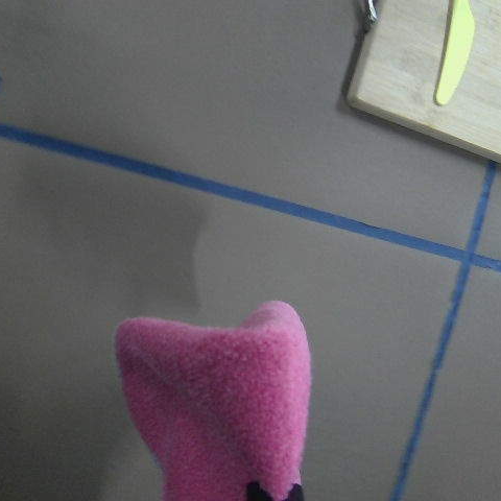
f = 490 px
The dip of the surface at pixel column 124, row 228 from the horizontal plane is 0°.
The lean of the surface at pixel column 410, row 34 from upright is 90°.
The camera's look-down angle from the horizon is 77°.
